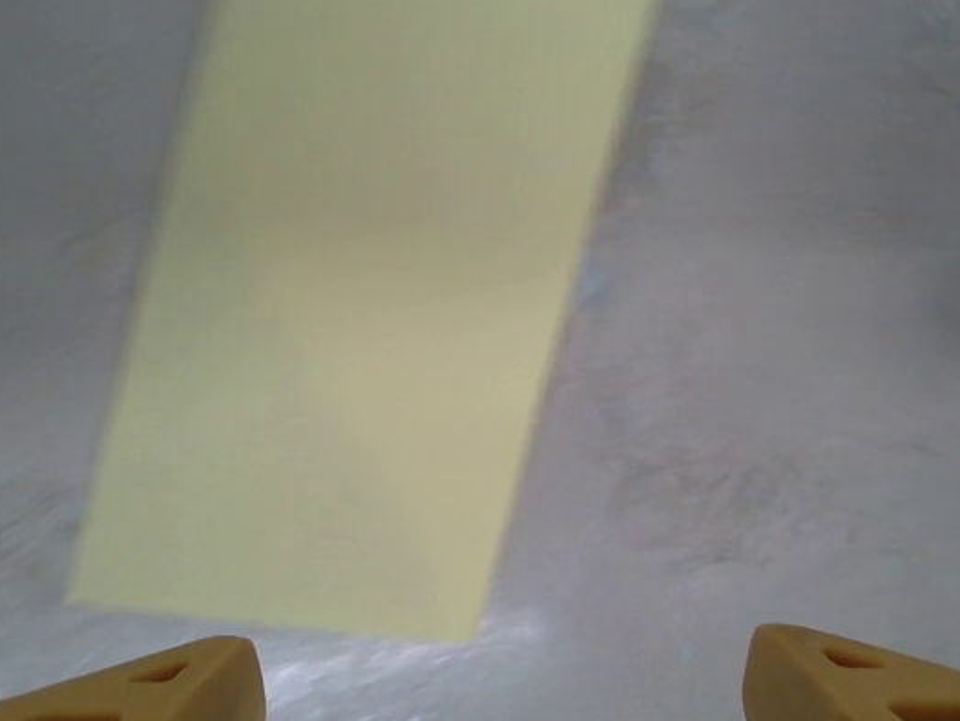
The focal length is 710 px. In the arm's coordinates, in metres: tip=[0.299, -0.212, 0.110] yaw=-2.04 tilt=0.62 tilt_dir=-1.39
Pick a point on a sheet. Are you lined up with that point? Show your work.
Sheet: at (371, 314)
Where the gripper would land if it went straight down: (309, 508)
Offset right in the image ≈ 0.016 m
Offset up in the image ≈ 0.047 m
Image right, in the arm's axes = (cos(yaw), sin(yaw)) = (cos(-2.04), sin(-2.04)) = (-0.452, -0.892)
Image up, in the arm's axes = (-sin(yaw), cos(yaw)) = (0.892, -0.452)
Move = offset right × image right + offset up × image up = 0.016 × (-0.452, -0.892) + 0.047 × (0.892, -0.452) = (0.035, -0.036) m
Target = tip + move = (0.299, -0.212) + (0.035, -0.036) = (0.334, -0.248) m
Distance to move = √(0.035² + (-0.036)²) = 0.050 m
Lined up (within 0.02 m)? 0.050 ≥ 0.02, so no
